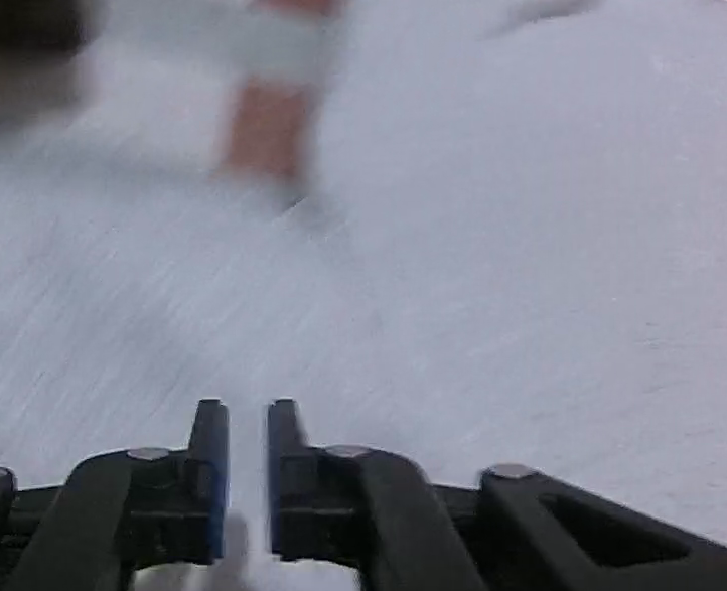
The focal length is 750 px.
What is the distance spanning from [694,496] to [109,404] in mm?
272

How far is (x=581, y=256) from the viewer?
15.30 inches

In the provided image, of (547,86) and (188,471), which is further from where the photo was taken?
(547,86)

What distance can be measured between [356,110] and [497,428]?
180mm

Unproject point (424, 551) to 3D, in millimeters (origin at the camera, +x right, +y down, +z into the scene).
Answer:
(7, 28, 80)

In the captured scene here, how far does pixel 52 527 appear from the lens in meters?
0.080

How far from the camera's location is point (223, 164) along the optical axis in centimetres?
34.7

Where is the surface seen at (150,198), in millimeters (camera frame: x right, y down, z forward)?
(-94, -43, 324)

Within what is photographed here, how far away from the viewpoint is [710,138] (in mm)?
503

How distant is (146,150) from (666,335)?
28.2cm

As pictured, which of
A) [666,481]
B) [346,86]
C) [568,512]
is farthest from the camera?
[346,86]

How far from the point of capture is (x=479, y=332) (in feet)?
1.123

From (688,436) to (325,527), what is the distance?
0.310 meters

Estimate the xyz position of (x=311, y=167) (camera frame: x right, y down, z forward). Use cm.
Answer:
(-2.5, -6.2, 36.0)

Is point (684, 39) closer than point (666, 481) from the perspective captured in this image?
No

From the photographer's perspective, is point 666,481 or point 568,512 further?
point 666,481

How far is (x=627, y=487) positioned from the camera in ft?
1.065

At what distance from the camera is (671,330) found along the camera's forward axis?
38.6cm

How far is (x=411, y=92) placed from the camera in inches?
15.95

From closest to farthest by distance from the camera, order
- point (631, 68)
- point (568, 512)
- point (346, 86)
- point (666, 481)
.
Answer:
point (568, 512)
point (666, 481)
point (346, 86)
point (631, 68)

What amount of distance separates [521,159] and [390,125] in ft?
0.256

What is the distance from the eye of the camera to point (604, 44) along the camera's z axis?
513 millimetres

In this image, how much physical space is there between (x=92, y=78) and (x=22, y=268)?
142 millimetres
